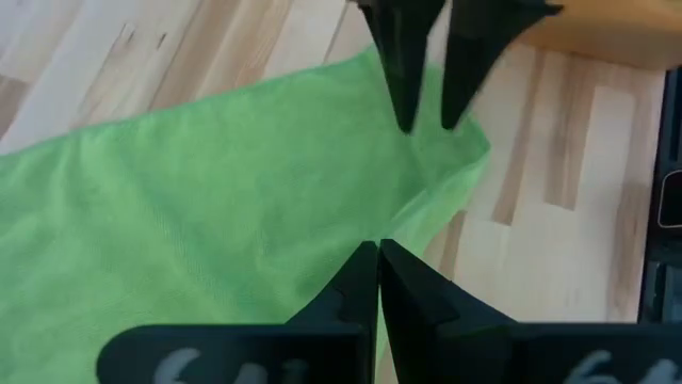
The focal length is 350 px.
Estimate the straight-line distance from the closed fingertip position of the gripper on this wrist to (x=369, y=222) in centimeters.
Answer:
14.8

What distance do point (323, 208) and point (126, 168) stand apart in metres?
0.156

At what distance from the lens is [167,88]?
0.282 metres

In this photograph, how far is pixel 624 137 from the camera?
275 mm

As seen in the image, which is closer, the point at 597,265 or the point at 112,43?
the point at 597,265

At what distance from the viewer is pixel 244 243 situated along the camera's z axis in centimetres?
25.1

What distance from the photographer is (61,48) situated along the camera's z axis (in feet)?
0.951

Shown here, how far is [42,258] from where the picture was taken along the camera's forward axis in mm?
248

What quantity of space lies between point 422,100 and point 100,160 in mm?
259

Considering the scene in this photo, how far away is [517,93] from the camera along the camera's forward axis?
0.930 ft

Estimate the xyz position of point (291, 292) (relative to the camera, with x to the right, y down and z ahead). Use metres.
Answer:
(-0.037, 0.068, 0.243)

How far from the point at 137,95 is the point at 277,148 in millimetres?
126

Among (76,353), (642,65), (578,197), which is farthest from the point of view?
(642,65)

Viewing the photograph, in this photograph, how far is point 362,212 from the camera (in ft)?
0.849

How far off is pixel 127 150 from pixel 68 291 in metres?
0.110

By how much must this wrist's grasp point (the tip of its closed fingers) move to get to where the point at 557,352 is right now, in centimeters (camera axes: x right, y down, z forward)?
(1.2, -0.3, -7.4)

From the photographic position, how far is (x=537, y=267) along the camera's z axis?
25.1 cm

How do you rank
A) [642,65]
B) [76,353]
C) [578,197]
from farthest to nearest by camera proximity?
1. [642,65]
2. [578,197]
3. [76,353]

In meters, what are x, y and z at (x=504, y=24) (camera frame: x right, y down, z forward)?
(0.080, -0.086, 0.171)

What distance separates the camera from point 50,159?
267 millimetres

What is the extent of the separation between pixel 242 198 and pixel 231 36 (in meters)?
0.144

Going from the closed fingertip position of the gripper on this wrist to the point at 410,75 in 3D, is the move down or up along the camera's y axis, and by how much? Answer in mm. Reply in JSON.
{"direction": "up", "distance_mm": 83}

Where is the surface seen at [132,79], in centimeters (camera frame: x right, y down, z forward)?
(-17.5, -9.6, 28.3)

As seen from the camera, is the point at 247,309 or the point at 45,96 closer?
the point at 247,309

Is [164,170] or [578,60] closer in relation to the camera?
[164,170]

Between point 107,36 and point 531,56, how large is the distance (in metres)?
0.363

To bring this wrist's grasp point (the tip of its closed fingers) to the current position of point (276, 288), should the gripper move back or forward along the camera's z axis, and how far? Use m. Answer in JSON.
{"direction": "forward", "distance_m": 0.134}
